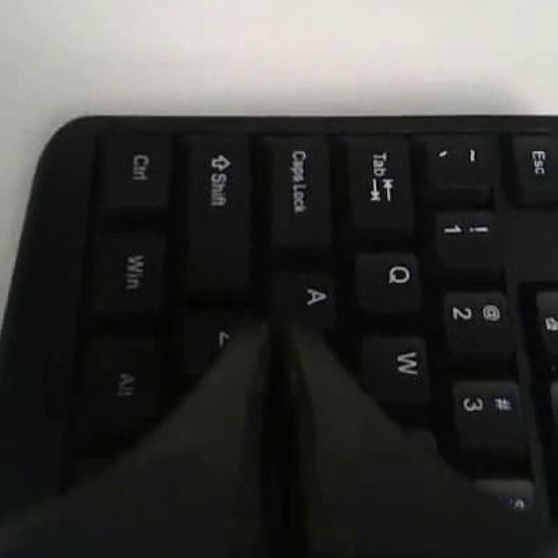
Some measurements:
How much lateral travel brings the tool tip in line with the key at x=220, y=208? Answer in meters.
left 0.012

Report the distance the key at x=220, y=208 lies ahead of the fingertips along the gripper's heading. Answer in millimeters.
47

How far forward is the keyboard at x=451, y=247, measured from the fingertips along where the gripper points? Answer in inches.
1.6

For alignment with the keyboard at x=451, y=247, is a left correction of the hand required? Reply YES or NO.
NO

